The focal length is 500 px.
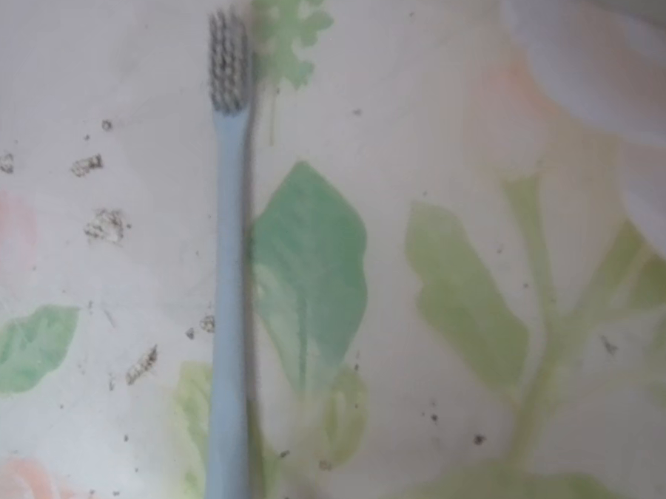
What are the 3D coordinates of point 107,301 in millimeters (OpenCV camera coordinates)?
(-62, 13, 127)

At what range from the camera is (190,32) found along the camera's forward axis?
13.2 centimetres

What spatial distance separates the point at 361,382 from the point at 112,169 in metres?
0.08

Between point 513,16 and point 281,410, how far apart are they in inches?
4.09

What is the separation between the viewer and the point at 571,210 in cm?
12.8

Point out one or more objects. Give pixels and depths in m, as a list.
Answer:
- grey-blue toothbrush (228, 395): 0.124 m

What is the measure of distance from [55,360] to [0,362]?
0.02 meters

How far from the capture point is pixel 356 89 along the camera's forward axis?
0.429ft

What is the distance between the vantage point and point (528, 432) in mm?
124

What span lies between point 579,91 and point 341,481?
0.339ft

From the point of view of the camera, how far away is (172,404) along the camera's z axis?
12.4cm

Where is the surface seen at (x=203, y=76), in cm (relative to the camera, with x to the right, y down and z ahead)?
(-3.4, -4.1, 13.1)

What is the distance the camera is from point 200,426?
12.4 cm

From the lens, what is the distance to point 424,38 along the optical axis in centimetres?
13.1

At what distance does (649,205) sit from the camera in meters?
0.13
